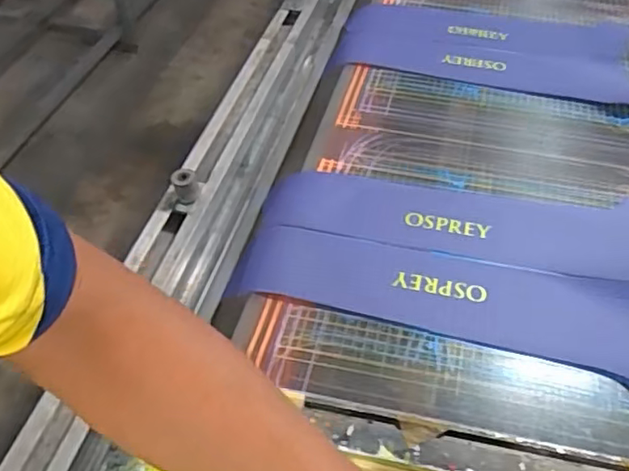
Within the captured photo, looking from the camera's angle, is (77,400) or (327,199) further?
(327,199)

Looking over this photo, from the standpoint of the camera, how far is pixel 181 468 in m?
0.326

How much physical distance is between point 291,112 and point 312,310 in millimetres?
313

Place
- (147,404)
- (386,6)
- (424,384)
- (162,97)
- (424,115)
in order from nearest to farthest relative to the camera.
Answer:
(147,404) → (424,384) → (424,115) → (386,6) → (162,97)

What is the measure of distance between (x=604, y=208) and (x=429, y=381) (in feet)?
0.969

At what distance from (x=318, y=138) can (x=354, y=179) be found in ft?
0.270

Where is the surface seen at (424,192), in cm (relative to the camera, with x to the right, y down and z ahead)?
(12.9, -5.0, 66.6)

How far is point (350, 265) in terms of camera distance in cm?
60.4

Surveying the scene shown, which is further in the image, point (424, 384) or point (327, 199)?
point (327, 199)

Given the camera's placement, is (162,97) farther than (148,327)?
Yes

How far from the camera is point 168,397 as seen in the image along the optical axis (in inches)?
12.38

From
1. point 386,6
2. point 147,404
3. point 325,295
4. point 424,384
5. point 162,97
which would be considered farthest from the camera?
point 162,97

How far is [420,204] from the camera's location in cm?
65.2

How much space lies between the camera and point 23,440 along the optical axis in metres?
0.486

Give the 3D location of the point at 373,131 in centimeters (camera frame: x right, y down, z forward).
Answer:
(7.6, -13.5, 73.6)

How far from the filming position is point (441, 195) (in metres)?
0.660

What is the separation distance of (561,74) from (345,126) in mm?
319

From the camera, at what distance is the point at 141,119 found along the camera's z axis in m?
2.158

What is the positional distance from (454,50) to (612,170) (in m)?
0.309

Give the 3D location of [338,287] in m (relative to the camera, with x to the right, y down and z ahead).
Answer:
(0.025, 0.051, 0.587)

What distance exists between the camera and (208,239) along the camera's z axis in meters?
0.642

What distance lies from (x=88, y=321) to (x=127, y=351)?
24mm

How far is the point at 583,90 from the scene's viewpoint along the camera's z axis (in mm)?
751
